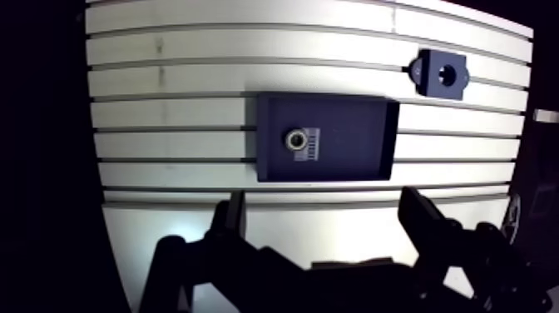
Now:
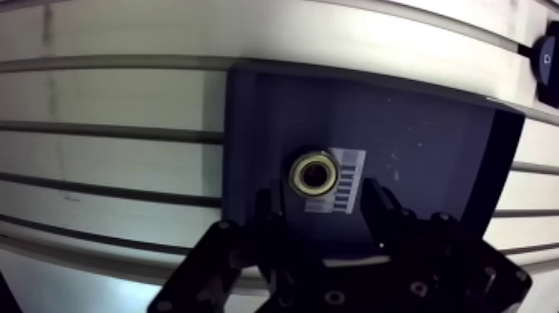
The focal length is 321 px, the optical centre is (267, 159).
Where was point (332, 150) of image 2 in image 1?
[303, 128]
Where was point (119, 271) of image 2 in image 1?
[196, 208]
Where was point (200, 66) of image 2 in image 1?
[241, 95]
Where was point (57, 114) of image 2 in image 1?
[166, 121]
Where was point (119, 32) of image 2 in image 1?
[203, 81]
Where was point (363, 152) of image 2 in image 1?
[319, 129]
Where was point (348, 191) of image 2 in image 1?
[313, 148]
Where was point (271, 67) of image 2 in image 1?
[274, 95]
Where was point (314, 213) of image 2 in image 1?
[298, 161]
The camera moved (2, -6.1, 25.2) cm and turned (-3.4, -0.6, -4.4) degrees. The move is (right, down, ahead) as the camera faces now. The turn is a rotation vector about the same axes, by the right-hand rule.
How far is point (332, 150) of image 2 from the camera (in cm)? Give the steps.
Match in image 1: (303, 128)
Lens distortion: small
With the camera's turn undone = (303, 128) rotated by (3.4, 0.6, 4.4) degrees = (310, 112)
Parallax in y = 112 - 150 = -38 px
Pixels from centre = 112 - 159 = -47 px
Depth = (focal length * move down - pixels from centre * move ahead) / parallax = (321 * (-6.1) - (-47) * 25.2) / (-38) = (-1958.1 - (-1184.4)) / (-38) = -773.7 / (-38) = 20.4 cm
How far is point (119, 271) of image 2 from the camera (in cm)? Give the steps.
Match in image 1: (196, 208)
Lens distortion: too large to triangulate
Depth by eye ~ 24.9 cm
